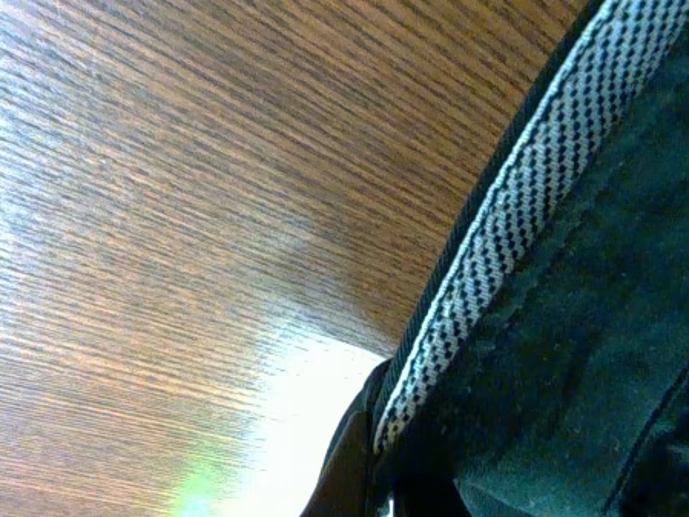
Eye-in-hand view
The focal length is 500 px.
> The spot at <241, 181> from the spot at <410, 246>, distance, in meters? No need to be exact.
0.04 meters or so.
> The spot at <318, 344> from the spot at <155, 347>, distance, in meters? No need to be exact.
0.04 meters or so.
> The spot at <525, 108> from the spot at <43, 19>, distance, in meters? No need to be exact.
0.08 meters or so.
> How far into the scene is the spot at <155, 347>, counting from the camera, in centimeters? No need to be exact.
Maybe 12 centimeters.
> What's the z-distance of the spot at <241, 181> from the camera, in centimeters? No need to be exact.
Roughly 9 centimeters from the viewpoint.
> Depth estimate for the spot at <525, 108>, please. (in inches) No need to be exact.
About 3 inches.
